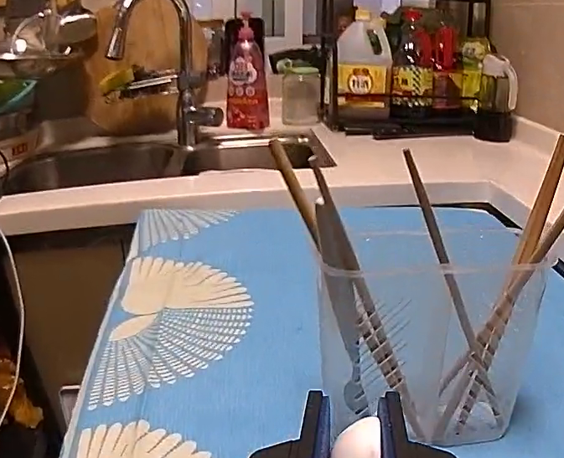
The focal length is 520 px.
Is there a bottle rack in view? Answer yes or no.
Yes
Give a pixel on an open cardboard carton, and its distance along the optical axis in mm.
Not visible
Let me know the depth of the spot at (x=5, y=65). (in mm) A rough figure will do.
948
